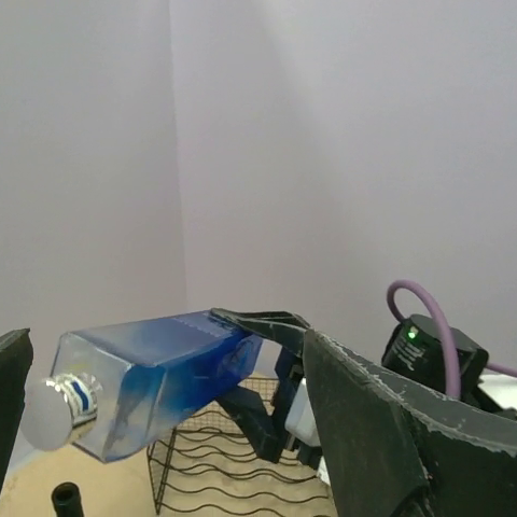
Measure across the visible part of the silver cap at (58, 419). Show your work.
Real size ≈ 3.4 cm
Endpoints: (58, 375), (58, 448)
Size in pixels = 448 − 375 = 73 px
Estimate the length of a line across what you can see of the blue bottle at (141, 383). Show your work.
Real size ≈ 8.2 cm
Endpoints: (132, 322), (150, 443)
Size in pixels = √((150 − 132)² + (443 − 322)²) = 122 px
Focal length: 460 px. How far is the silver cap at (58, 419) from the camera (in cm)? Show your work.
Distance from the camera = focal length × real size / size in pixels = 460 × 3.4 / 73 = 21.4 cm
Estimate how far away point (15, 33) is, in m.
0.682
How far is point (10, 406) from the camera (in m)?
0.131
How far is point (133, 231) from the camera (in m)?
1.007
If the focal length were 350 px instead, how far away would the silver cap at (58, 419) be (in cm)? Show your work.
Distance from the camera = focal length × real size / size in pixels = 350 × 3.4 / 73 = 16.3 cm
